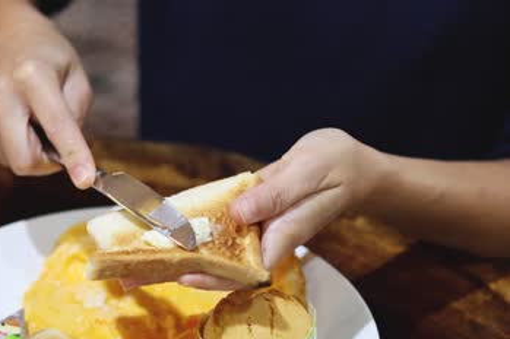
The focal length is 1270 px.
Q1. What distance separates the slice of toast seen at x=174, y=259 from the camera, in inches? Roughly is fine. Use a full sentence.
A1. The slice of toast seen at x=174, y=259 lies at roughly 29 inches from the camera.

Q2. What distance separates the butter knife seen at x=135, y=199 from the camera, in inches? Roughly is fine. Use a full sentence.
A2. The butter knife seen at x=135, y=199 lies at roughly 31 inches from the camera.

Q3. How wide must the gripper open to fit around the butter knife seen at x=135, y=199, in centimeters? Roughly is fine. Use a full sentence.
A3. The true width of the butter knife seen at x=135, y=199 is 2 centimeters.

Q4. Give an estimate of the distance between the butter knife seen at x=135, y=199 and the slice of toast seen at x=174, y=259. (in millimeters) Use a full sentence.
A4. The distance separating the butter knife seen at x=135, y=199 and the slice of toast seen at x=174, y=259 is roughly 69 millimeters.

